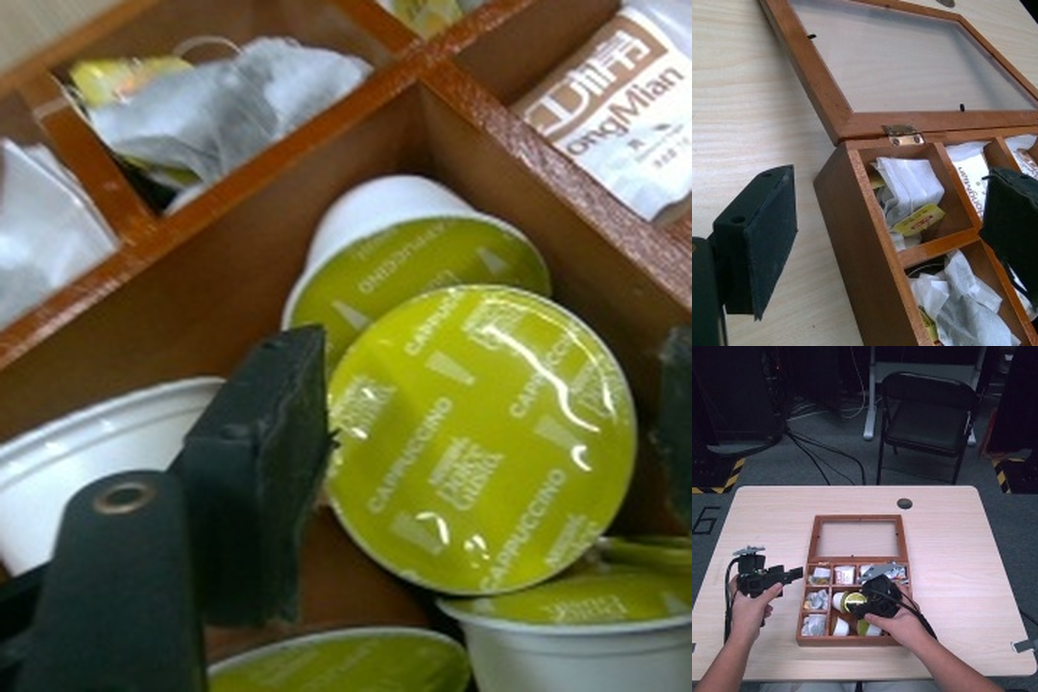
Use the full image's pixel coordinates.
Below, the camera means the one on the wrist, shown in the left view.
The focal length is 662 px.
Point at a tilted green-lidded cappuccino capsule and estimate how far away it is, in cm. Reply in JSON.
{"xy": [484, 435], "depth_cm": 10.4}
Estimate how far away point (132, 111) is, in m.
0.133
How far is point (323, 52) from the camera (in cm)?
14.5
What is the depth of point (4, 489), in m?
0.107
